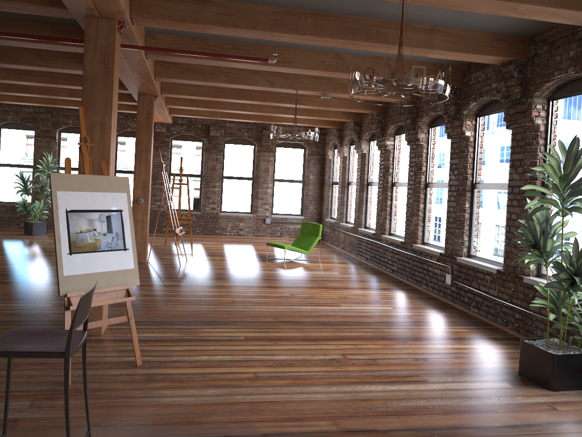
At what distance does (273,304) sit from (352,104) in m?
4.81

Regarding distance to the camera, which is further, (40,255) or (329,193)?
(329,193)

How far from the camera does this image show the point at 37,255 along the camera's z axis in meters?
9.52

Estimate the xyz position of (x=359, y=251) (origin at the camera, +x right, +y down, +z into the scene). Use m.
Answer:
(1.53, 1.27, 11.27)

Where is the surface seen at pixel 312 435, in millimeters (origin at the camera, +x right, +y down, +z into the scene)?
(135, 1514, 3183)

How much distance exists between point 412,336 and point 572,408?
1852 mm

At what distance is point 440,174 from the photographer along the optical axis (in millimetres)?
8112

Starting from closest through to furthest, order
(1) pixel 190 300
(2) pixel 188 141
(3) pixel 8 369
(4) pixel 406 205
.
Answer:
(3) pixel 8 369, (1) pixel 190 300, (4) pixel 406 205, (2) pixel 188 141

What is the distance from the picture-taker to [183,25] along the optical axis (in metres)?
5.11

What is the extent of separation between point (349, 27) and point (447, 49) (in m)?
1.13

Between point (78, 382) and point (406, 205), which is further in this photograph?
point (406, 205)

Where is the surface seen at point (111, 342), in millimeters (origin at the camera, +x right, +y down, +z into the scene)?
(-1693, 1388, 4738)

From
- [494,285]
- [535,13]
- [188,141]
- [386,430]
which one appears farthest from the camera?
[188,141]

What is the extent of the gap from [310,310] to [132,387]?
297 cm

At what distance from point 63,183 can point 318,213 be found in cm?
1117

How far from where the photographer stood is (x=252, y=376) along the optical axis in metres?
4.09

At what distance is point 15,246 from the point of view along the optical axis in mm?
10438

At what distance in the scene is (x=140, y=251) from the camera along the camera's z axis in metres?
9.23

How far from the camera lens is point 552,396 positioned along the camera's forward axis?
4.02m

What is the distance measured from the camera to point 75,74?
352 inches

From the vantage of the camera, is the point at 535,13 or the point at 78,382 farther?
the point at 535,13

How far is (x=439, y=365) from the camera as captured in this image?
4.61 m

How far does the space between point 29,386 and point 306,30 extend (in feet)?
13.2
